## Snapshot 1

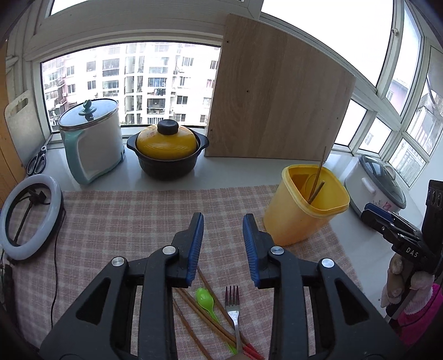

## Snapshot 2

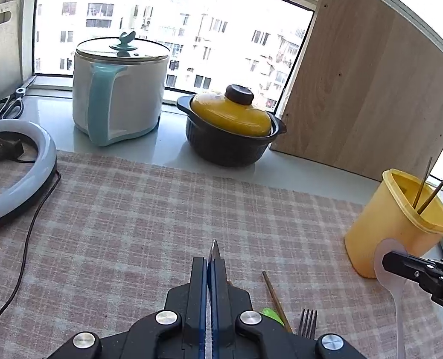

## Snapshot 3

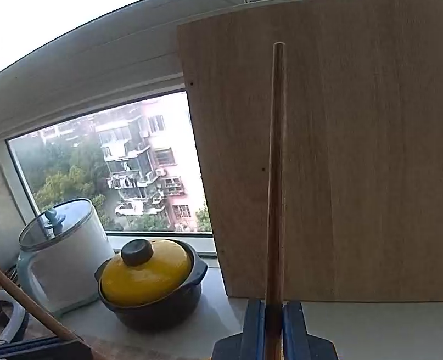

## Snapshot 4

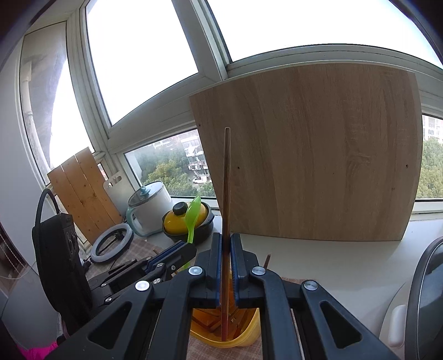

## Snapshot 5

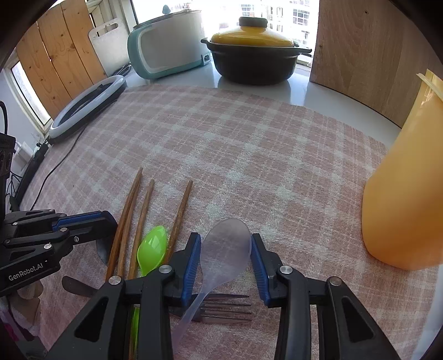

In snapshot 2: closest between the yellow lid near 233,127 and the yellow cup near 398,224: the yellow cup
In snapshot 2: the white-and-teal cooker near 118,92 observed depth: 13.8 inches
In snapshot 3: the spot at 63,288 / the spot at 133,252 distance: 7.7 inches
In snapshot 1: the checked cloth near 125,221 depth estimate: 11.4 inches
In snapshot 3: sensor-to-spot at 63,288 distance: 21.4 inches
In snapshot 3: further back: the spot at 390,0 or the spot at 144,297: the spot at 144,297
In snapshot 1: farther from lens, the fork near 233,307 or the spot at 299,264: the fork near 233,307
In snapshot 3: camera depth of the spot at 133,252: 18.8 inches
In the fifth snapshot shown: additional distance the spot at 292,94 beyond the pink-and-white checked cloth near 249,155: 2.4 inches
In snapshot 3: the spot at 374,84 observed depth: 13.6 inches
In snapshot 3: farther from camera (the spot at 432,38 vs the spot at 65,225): the spot at 65,225
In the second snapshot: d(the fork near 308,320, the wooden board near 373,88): 19.2 inches
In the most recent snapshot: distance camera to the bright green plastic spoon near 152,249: 4.8 inches
